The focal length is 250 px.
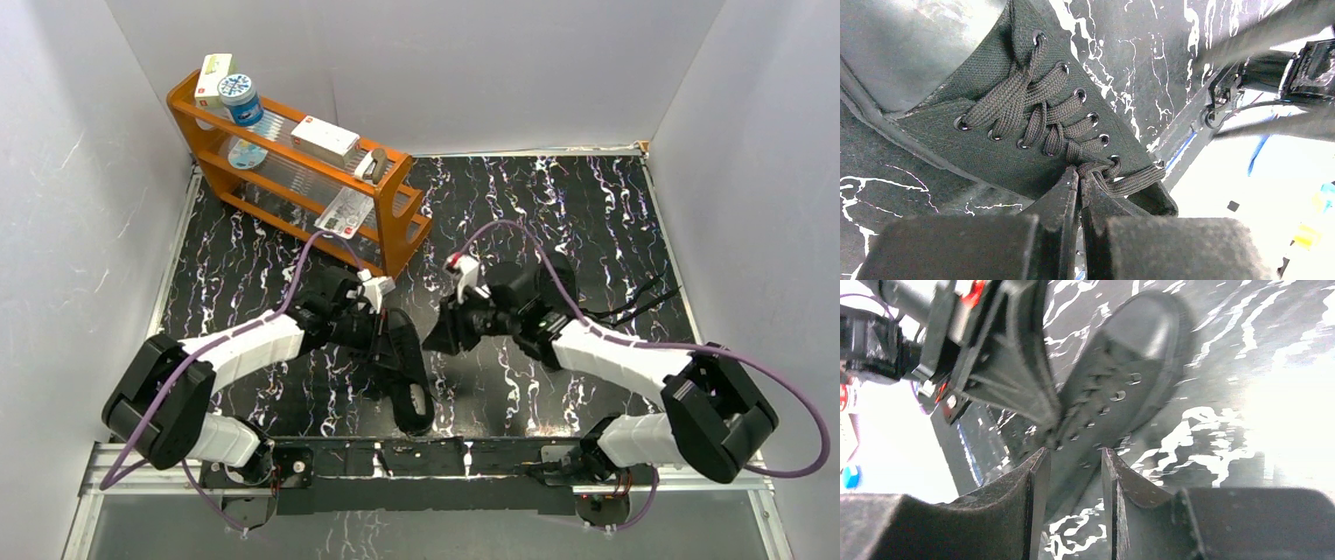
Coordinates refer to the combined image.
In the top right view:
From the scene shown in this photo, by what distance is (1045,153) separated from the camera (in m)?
0.135

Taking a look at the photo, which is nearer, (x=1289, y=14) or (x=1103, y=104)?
(x=1289, y=14)

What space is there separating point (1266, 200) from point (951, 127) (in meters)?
1.182

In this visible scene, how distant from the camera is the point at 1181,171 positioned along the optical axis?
387 mm

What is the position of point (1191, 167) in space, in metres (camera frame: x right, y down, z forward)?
(0.177, 0.040, 0.411)

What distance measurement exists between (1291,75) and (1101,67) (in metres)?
0.309

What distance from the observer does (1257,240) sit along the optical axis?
0.104 ft

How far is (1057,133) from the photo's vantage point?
0.417 ft

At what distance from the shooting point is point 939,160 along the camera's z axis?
0.372 ft

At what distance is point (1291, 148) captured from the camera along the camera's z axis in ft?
2.592

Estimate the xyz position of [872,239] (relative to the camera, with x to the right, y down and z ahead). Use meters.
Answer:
(-0.110, 0.051, 0.130)

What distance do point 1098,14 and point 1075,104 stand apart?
3.62 inches

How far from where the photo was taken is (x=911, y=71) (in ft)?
0.279

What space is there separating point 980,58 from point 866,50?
34 mm

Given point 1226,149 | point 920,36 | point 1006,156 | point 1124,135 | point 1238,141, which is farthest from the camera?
point 1238,141

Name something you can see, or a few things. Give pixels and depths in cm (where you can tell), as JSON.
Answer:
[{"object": "black shoe", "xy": [1003, 163], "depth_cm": 12.9}, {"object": "laces", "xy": [1032, 113]}]

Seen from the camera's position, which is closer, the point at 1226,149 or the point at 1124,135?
the point at 1124,135

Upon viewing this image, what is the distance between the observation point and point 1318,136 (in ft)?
0.404
